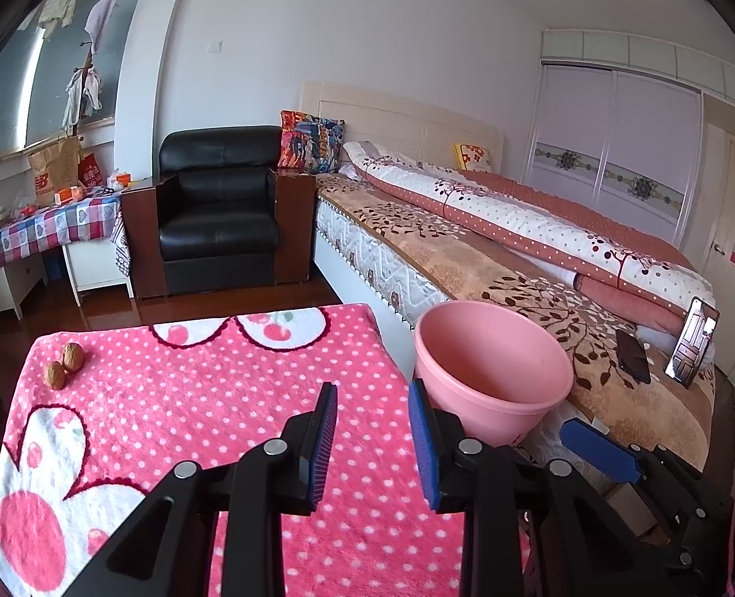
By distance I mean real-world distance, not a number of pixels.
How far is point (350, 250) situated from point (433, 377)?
2.690ft

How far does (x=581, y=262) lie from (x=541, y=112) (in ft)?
9.40

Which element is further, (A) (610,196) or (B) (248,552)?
(A) (610,196)

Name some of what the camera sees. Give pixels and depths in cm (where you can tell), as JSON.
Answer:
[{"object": "black armchair", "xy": [218, 208], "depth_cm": 135.0}, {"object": "pink plastic bin", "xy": [490, 376], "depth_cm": 48.5}, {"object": "checkered side table", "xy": [45, 223]}, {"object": "bed", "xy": [519, 263], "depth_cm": 69.4}, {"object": "pink polka-dot blanket", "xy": [198, 406], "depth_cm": 25.8}]

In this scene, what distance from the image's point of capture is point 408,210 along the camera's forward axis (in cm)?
102.4

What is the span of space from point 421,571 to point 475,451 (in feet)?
0.56

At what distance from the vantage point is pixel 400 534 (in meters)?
0.18

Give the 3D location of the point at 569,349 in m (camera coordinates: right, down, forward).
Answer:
(0.326, 0.079, 0.409)

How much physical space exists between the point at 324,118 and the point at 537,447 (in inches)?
74.64

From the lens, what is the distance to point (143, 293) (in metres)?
1.18

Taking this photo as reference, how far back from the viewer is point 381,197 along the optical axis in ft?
3.91

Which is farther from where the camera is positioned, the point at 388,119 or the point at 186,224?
the point at 388,119

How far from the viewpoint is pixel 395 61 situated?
168.2 centimetres

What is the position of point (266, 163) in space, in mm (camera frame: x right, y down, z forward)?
(-581, -781, 1571)

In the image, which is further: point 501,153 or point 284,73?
point 501,153

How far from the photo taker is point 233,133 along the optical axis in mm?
1475

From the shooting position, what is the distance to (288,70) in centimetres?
149.2

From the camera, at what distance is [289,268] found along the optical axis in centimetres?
144.7
